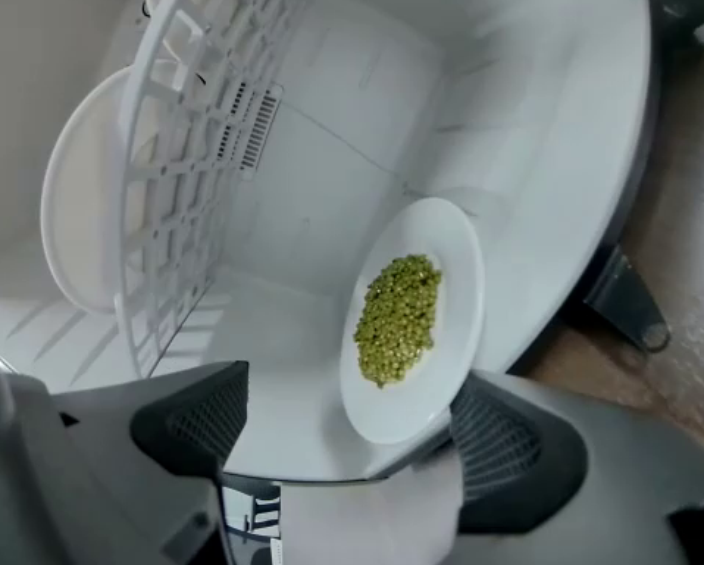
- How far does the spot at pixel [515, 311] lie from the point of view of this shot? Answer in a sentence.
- The camera depth at the spot at pixel [515, 311] is 90 millimeters.
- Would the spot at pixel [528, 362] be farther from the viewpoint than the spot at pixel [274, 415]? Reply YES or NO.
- NO
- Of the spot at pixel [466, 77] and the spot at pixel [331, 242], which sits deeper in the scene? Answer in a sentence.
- Out of the spot at pixel [466, 77] and the spot at pixel [331, 242], the one further from the camera is the spot at pixel [331, 242].
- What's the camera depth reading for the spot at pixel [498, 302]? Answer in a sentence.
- The photo places the spot at pixel [498, 302] at a depth of 98 millimeters.
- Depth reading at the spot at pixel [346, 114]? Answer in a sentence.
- The estimated depth of the spot at pixel [346, 114] from the camera is 190 millimeters.
